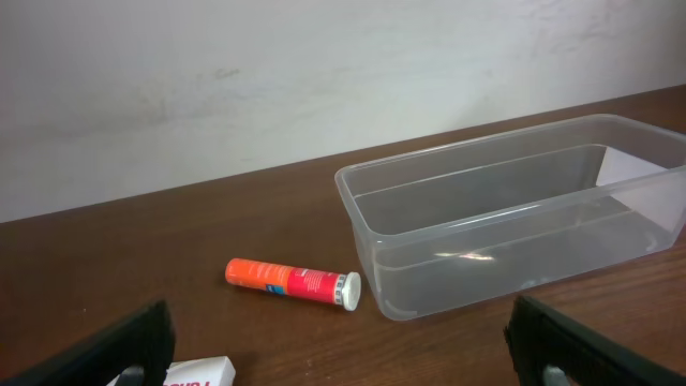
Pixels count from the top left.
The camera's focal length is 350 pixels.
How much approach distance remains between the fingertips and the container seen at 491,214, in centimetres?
about 16.1 centimetres

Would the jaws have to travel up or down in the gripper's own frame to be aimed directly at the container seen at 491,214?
down

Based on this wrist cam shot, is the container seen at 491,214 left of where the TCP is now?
no

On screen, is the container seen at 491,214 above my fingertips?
yes

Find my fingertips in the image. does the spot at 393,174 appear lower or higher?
higher

